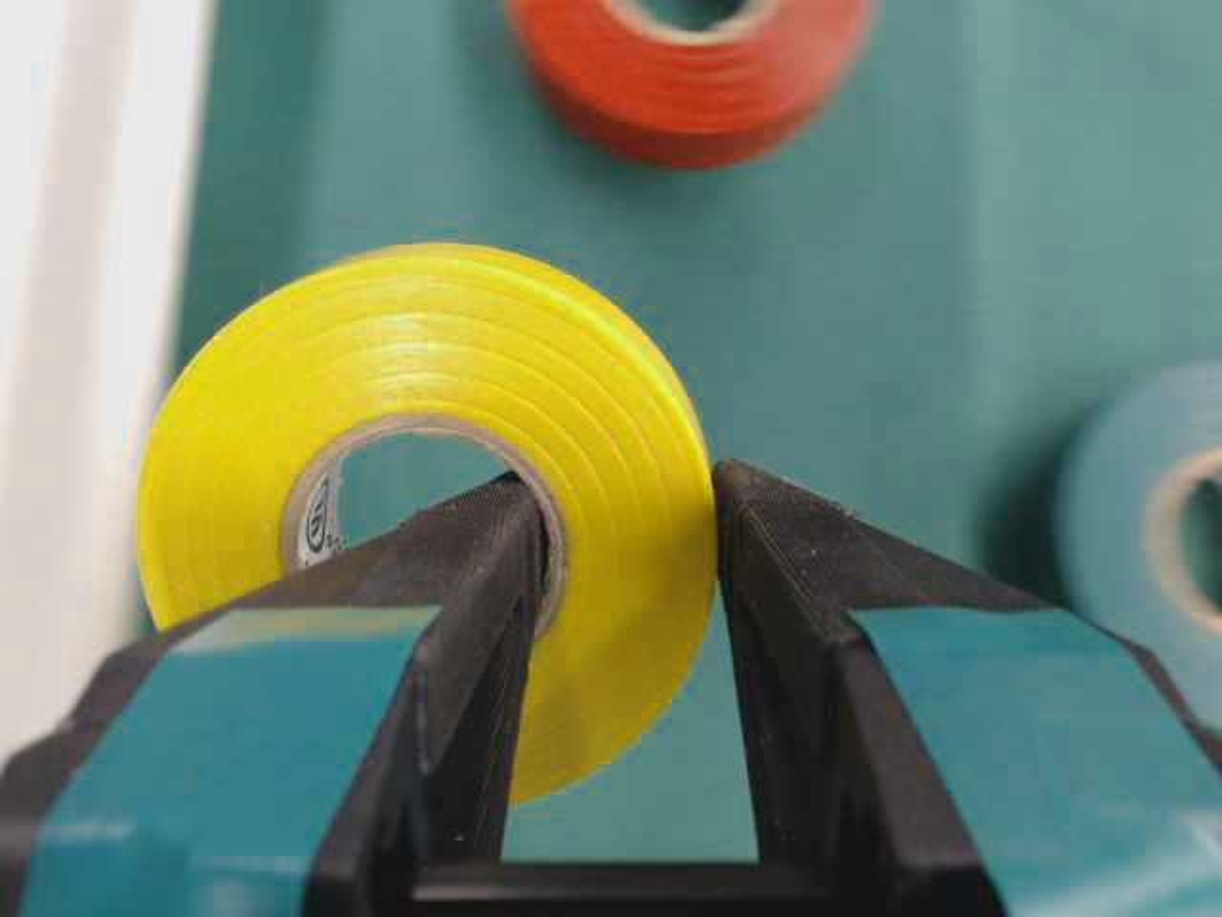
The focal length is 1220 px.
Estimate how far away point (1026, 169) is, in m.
0.261
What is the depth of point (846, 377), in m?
0.249
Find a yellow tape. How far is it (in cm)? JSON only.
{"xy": [472, 342], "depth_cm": 13.0}
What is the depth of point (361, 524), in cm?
23.6
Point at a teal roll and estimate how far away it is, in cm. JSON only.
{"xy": [1152, 444], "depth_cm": 23.1}
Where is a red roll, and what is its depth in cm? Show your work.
Pixel: (659, 94)
Opposite edges: (543, 84), (837, 84)
Size in the image = 837 - 543 = 294 px
Real size ≈ 5.9 cm
Depth = focal length · real size / size in the image = 1220 · 5.9 / 294 = 24.5 cm
